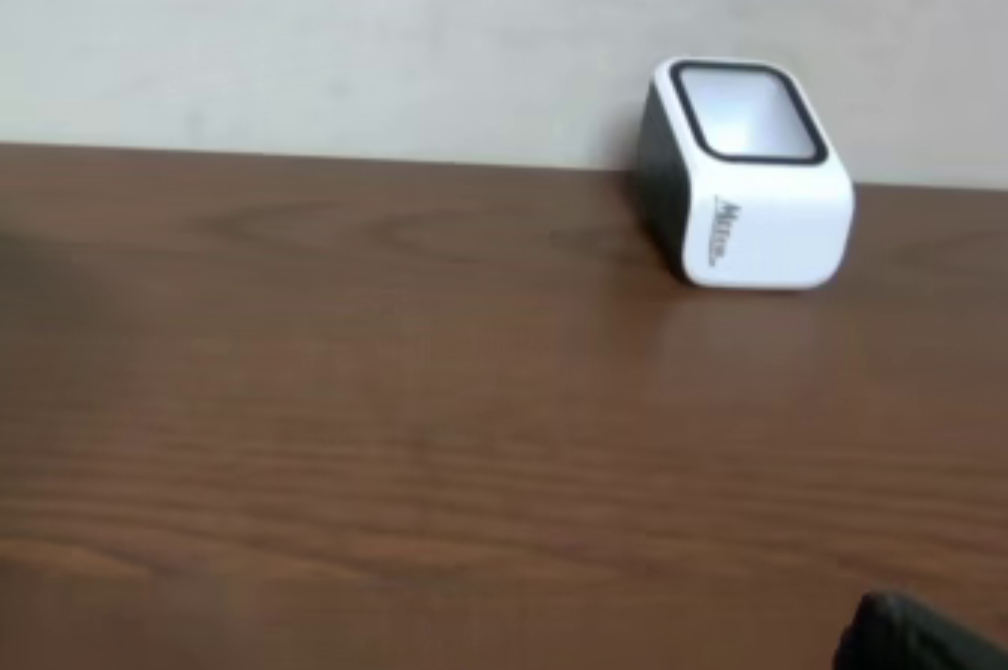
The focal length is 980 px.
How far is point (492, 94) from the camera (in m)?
0.585
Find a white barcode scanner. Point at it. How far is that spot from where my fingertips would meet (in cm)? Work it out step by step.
Where the fingertips would meet: at (355, 647), depth ~ 9.5 cm
White barcode scanner: at (740, 168), depth ~ 47.8 cm
Ahead = object depth - fingertip depth = 47.8 - 9.5 = 38.3 cm
Right of the fingertips ~ 18.6 cm
Down from the fingertips ~ -10.0 cm
Distance = sqrt(ahead**2 + right**2 + down**2) = sqrt(38.3**2 + 18.6**2 + (-10.0)**2) = 43.7 cm
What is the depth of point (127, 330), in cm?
42.3
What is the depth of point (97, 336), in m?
0.416
